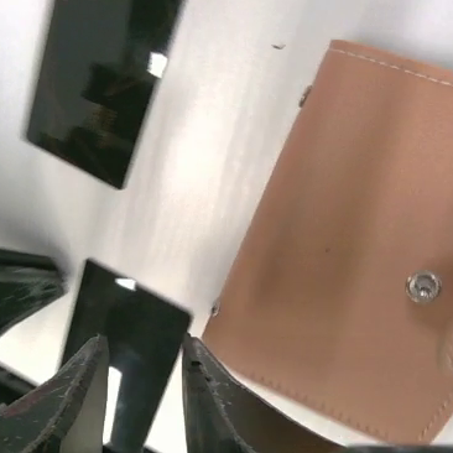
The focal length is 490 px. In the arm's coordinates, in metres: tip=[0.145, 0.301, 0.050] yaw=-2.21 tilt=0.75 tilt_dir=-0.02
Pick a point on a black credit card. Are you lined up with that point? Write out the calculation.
Black credit card: pixel (112, 26)
Going straight down, the gripper lands at: (201, 306)
Offset right in the image ~ -0.037 m
Offset up in the image ~ 0.101 m
Image right, in the arm's axes = (cos(yaw), sin(yaw)) = (cos(-2.21), sin(-2.21)) = (-0.597, -0.803)
Image up, in the arm's axes = (-sin(yaw), cos(yaw)) = (0.803, -0.597)
Move = offset right * image right + offset up * image up = -0.037 * (-0.597, -0.803) + 0.101 * (0.803, -0.597) = (0.103, -0.031) m
Goal = tip + move = (0.145, 0.301) + (0.103, -0.031) = (0.248, 0.270) m
Length of the move = sqrt(0.103**2 + (-0.031)**2) = 0.108 m
Lined up (within 0.02 m)? 0.108 >= 0.02, so no
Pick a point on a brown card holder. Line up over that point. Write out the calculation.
Brown card holder: pixel (386, 280)
Going straight down, the gripper lands at: (201, 306)
Offset right in the image ~ 0.063 m
Offset up in the image ~ 0.024 m
Image right, in the arm's axes = (cos(yaw), sin(yaw)) = (cos(-2.21), sin(-2.21)) = (-0.597, -0.803)
Image up, in the arm's axes = (-sin(yaw), cos(yaw)) = (0.803, -0.597)
Move = offset right * image right + offset up * image up = 0.063 * (-0.597, -0.803) + 0.024 * (0.803, -0.597) = (-0.018, -0.065) m
Goal = tip + move = (0.145, 0.301) + (-0.018, -0.065) = (0.127, 0.236) m
Length of the move = sqrt((-0.018)**2 + (-0.065)**2) = 0.067 m
Lined up before the move (within 0.02 m)? 0.067 >= 0.02, so no
